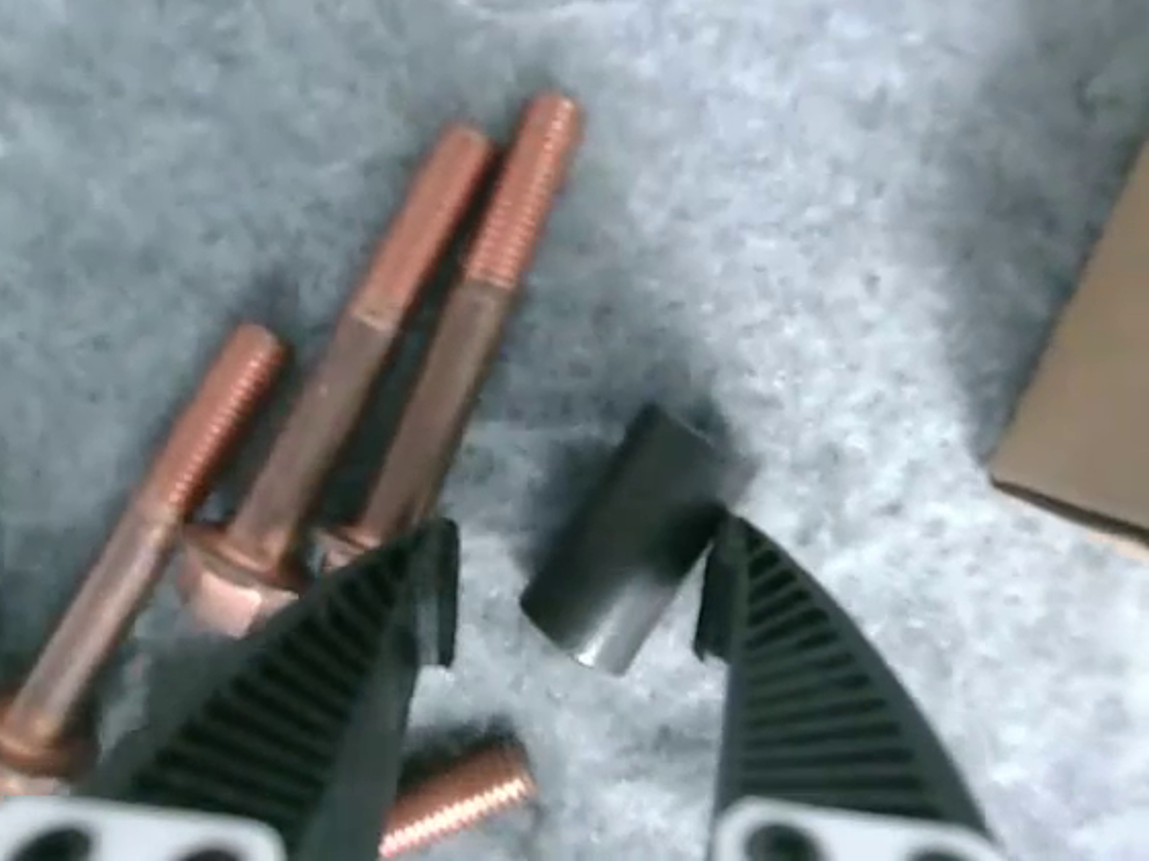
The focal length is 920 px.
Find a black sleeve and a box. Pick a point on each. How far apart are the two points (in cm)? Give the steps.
Black sleeve: pixel (636, 520), depth ≈ 12.5 cm
Box: pixel (1092, 393), depth ≈ 12.4 cm
Offset across the image ≈ 6.3 cm
Depth offset = 12.5 − 12.4 = 0.1 cm
Total distance = √(offset across the image² + depth offset²) = √(6.3² + 0.1²) = 6.3 cm
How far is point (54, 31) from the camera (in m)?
0.13
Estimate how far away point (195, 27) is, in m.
0.13
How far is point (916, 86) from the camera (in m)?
0.13
